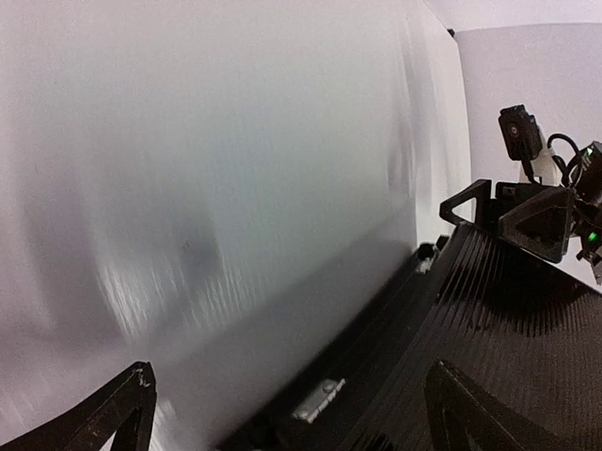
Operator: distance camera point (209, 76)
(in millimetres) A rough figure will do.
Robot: The distance from the camera to point (209, 76) comes out to 123 mm.
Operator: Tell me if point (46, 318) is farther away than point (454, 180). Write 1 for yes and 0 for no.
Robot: 0
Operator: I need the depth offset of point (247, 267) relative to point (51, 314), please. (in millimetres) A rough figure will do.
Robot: Relative to point (51, 314), point (247, 267) is further back by 67 mm.
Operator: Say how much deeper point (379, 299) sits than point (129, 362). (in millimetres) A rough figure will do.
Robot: Measured from the camera, point (379, 299) sits behind point (129, 362) by 162 mm.
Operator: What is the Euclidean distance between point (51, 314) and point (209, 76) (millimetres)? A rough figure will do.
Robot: The distance of point (51, 314) from point (209, 76) is about 109 mm.
